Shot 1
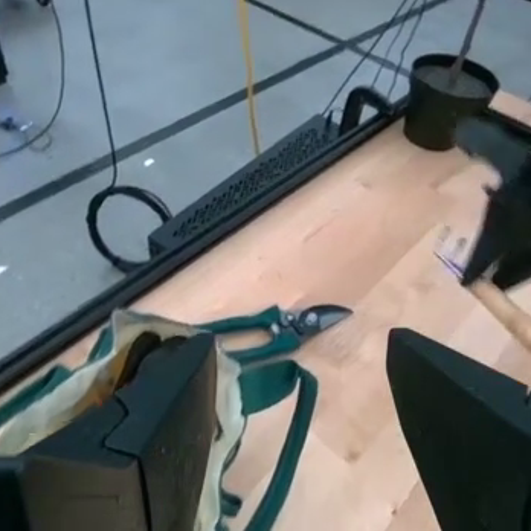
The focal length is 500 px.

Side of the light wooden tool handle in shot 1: right.
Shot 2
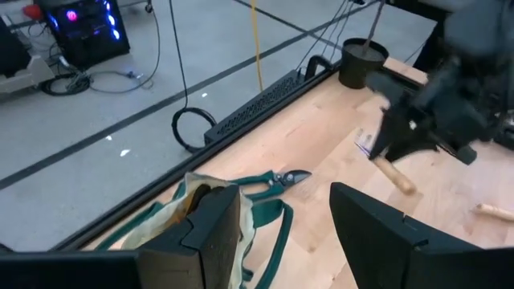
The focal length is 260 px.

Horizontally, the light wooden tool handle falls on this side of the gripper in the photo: right
